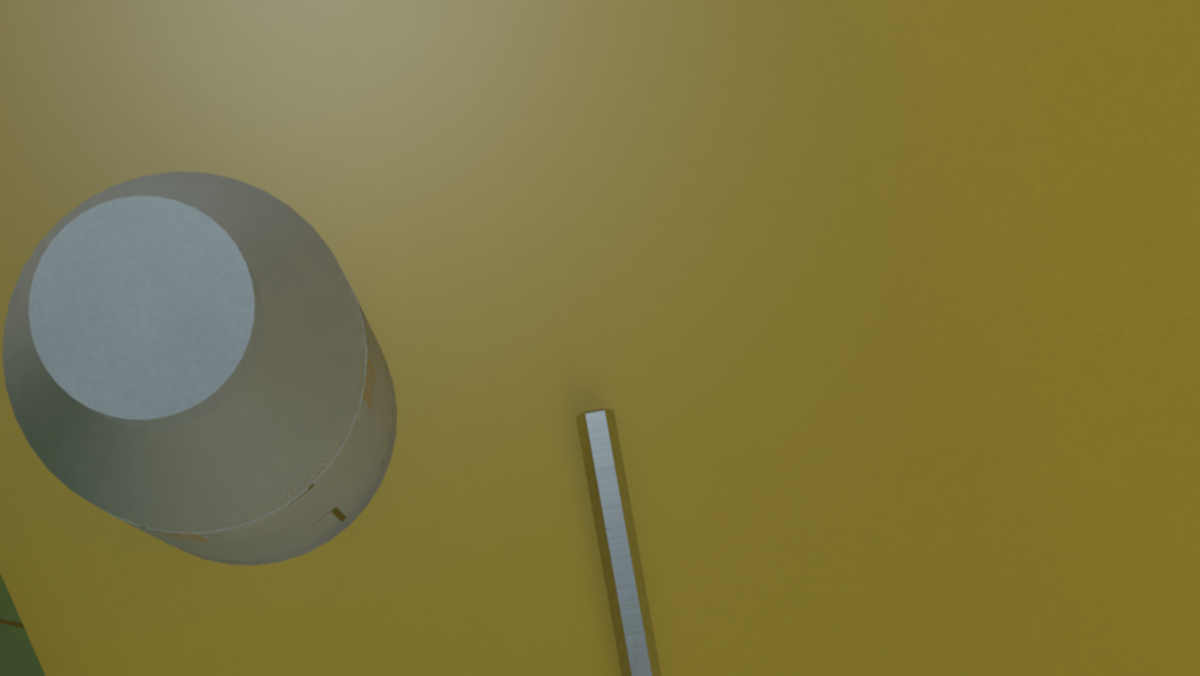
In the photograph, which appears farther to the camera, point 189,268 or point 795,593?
point 795,593

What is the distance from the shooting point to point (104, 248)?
17.90 inches

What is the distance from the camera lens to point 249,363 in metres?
0.462

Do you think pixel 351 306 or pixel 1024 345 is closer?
pixel 351 306

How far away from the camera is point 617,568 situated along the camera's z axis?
0.594m

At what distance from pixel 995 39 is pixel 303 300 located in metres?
0.176

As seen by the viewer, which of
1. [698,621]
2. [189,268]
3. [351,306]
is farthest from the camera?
[698,621]

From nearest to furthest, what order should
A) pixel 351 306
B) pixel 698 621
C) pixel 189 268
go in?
pixel 189 268
pixel 351 306
pixel 698 621

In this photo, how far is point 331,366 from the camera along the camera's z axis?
491 mm

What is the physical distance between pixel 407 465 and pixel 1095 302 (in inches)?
4.93

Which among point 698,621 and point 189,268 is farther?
point 698,621

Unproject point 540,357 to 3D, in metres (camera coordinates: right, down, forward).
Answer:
(-0.011, 0.003, 0.604)

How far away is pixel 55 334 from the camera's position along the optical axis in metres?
0.453

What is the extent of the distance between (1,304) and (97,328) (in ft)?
0.513

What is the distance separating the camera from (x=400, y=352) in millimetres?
604

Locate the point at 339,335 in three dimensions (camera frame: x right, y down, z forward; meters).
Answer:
(-0.038, 0.000, 0.494)

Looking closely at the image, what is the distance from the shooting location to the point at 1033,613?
0.599 m

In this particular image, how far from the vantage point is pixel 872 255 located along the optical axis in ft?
1.991

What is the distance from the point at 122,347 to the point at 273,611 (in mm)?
153

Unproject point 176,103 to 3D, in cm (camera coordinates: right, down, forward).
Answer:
(-7.6, -4.2, 60.9)

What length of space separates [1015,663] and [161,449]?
0.186 m

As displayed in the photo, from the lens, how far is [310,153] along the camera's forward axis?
60.8 cm
